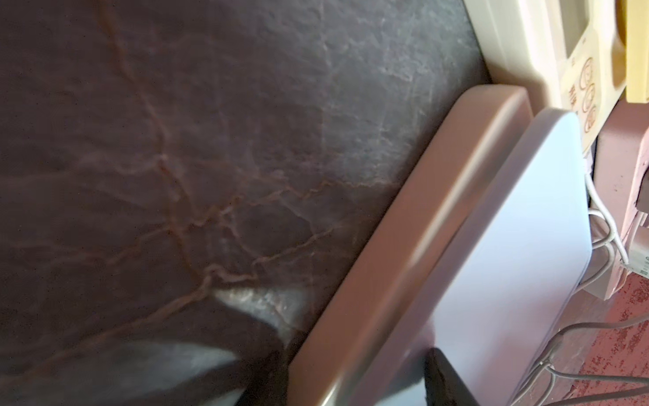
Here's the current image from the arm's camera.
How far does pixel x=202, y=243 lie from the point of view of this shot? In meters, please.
It's roughly 0.08 m from the lens.
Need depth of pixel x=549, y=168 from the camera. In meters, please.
That's 0.09 m.
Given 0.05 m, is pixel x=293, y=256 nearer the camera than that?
Nope
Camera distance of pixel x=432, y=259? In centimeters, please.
I'd estimate 9 cm.
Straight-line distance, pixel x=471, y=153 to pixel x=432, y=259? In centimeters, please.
I'd say 3 cm.
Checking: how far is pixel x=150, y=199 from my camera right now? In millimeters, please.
Maybe 66 mm.
